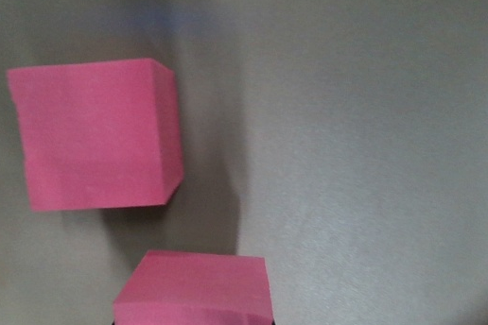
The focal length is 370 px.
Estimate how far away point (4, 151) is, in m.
0.211
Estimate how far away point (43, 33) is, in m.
0.196
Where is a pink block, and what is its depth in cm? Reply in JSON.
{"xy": [99, 122], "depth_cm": 14.7}
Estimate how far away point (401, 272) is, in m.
0.220
